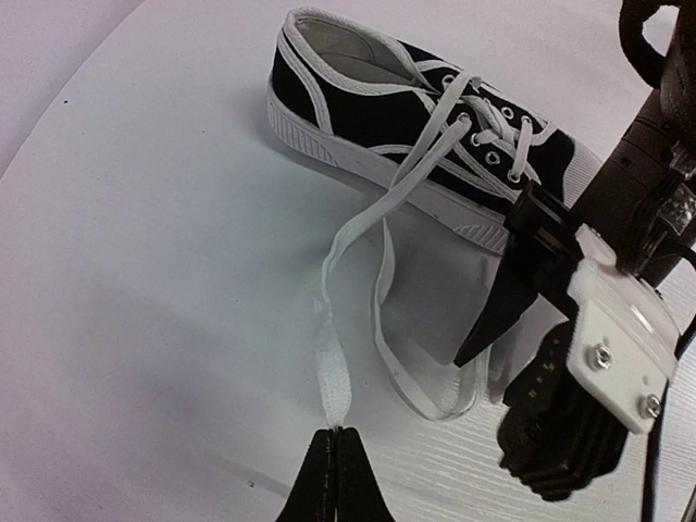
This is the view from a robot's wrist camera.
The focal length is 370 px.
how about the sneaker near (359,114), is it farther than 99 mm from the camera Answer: Yep.
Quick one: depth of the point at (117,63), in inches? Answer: Approximately 11.8 in.
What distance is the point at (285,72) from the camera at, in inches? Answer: Approximately 7.7 in.
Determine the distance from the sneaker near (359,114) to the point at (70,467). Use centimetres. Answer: Approximately 31.2 cm.
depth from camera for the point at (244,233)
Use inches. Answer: Approximately 9.3 in.
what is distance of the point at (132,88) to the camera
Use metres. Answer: Approximately 0.286 m.
